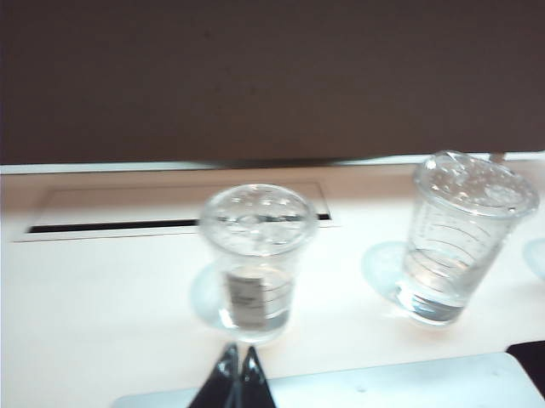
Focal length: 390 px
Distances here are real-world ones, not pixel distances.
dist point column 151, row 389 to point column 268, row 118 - 386mm
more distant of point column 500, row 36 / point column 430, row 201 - point column 500, row 36
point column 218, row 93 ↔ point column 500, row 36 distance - 397mm
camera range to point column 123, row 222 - 496mm
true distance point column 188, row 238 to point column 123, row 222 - 92mm
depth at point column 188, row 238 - 475mm
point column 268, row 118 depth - 568mm
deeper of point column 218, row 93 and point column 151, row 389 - point column 218, row 93
